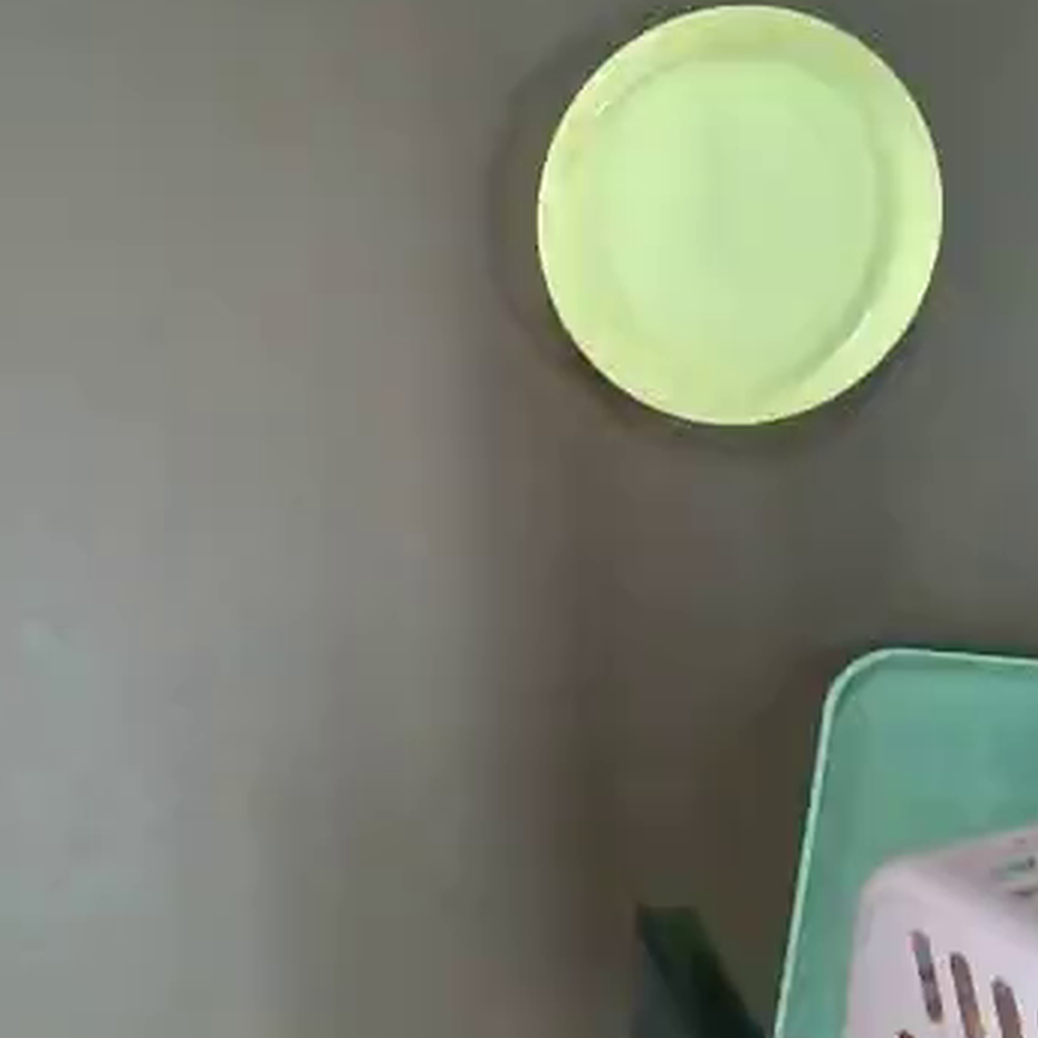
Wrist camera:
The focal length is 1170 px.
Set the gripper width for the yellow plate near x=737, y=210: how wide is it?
18.5cm
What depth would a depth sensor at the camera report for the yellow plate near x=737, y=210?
53.9cm
